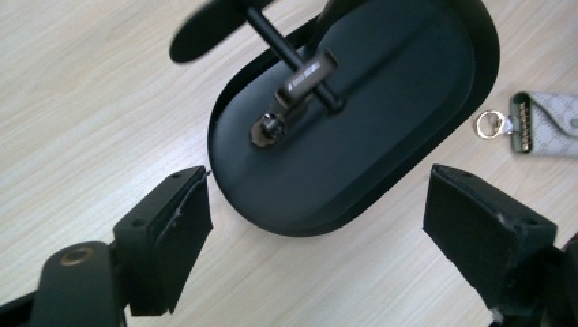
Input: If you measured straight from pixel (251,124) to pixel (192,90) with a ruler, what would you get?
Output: 5.8 cm
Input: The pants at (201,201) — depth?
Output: Not in frame
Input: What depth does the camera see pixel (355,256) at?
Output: 26.9 cm
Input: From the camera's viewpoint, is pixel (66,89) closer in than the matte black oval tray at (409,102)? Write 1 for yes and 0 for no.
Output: 1
